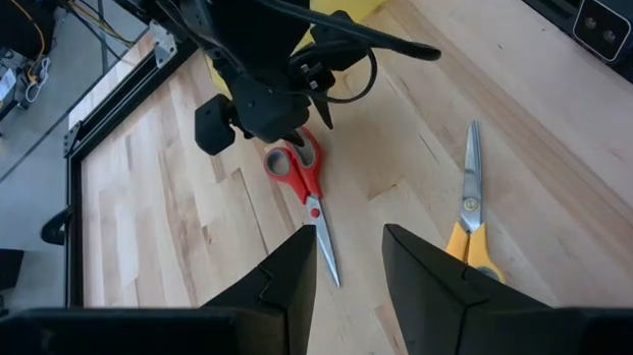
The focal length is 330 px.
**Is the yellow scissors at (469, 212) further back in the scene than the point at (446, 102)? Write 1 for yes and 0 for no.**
0

